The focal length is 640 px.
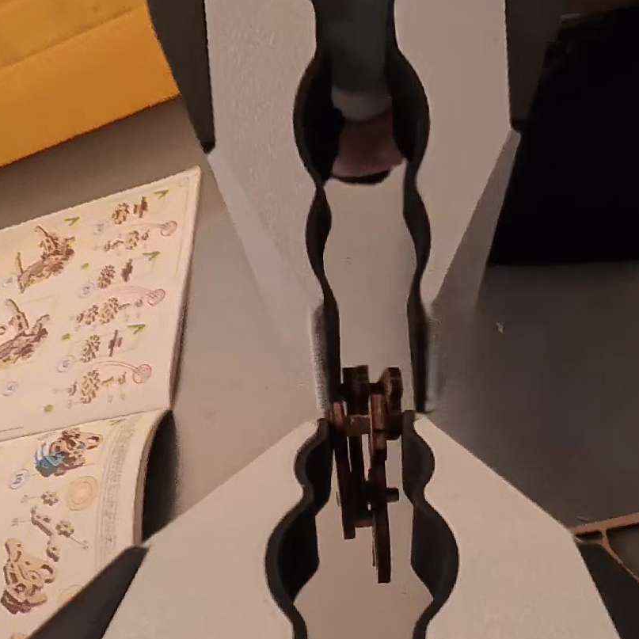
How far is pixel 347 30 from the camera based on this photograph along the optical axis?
0.19m

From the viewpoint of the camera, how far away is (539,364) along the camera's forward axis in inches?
9.23

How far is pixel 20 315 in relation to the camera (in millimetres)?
368

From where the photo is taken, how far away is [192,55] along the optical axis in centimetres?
16.6

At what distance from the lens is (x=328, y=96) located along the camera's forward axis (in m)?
0.17

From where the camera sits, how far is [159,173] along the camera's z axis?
40.1cm

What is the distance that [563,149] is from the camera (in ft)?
0.88

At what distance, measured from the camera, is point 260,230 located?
15.3 centimetres
